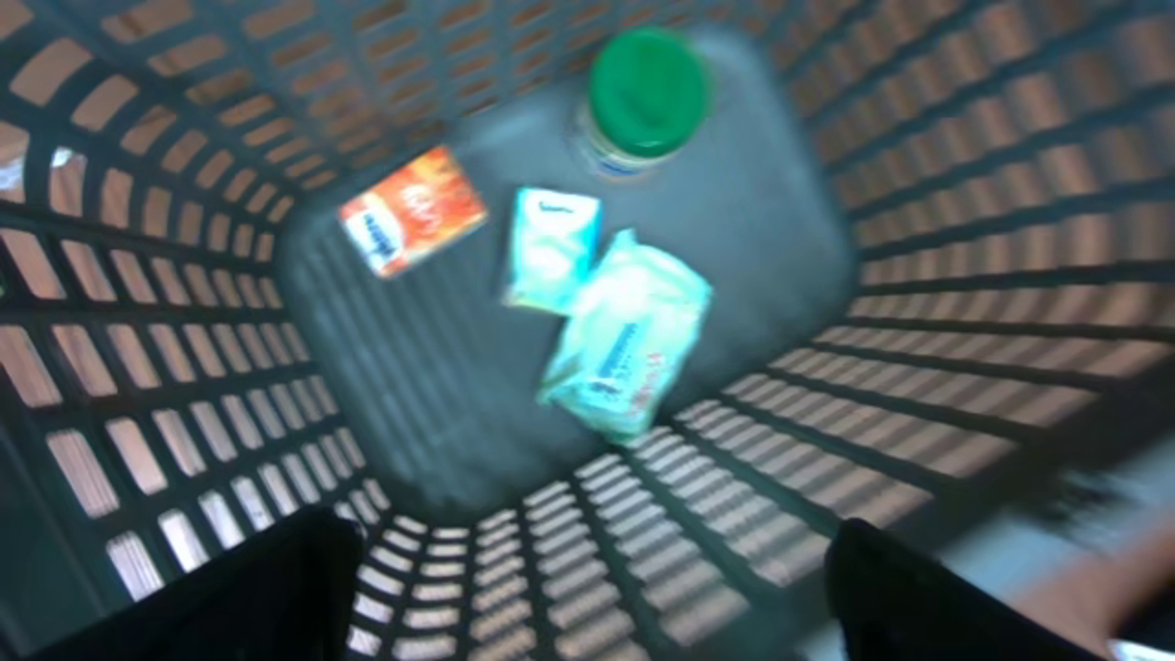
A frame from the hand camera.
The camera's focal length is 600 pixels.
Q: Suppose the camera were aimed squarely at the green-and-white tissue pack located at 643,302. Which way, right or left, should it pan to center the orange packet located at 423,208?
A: left
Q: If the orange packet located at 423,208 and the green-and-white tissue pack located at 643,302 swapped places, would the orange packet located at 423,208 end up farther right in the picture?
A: yes
